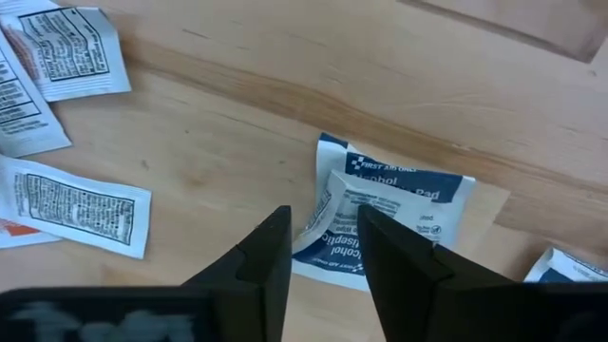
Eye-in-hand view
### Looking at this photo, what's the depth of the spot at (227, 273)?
61 millimeters

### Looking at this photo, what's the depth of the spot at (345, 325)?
134 millimeters

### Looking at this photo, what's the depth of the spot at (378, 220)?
91 millimeters

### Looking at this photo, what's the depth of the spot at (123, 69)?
103 millimeters

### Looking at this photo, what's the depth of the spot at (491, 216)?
110 millimeters

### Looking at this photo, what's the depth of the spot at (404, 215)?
110 millimeters

